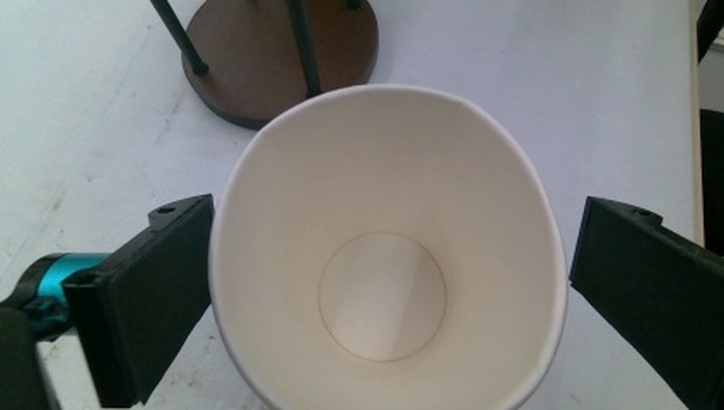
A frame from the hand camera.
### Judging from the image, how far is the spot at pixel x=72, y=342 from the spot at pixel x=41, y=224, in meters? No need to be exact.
Approx. 0.06 meters

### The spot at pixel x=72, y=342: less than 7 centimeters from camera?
No

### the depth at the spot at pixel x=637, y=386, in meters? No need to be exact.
Approx. 0.14 meters

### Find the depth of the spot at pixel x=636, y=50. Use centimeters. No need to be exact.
Approx. 20 centimeters

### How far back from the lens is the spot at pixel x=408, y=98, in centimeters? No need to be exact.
Approx. 9 centimeters

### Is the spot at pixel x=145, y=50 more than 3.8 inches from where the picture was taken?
Yes

